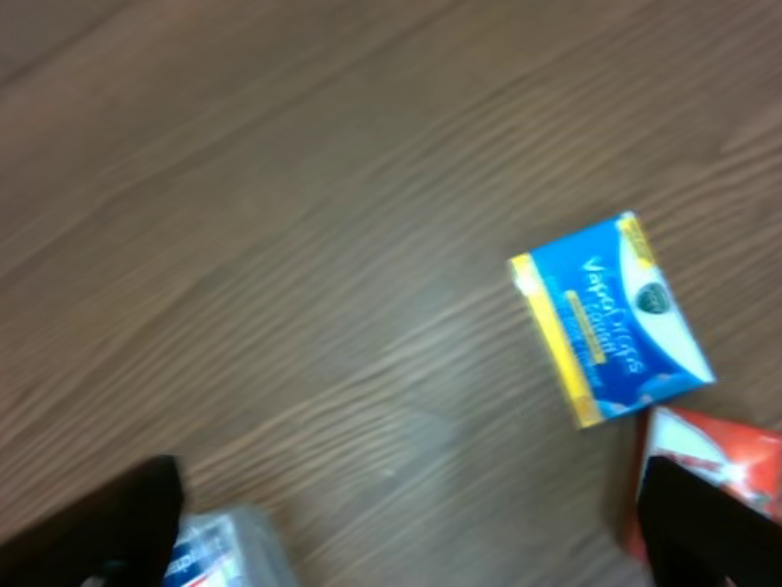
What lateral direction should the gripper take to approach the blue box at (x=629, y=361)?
right
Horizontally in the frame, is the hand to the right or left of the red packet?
left
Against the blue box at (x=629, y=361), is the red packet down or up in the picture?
down
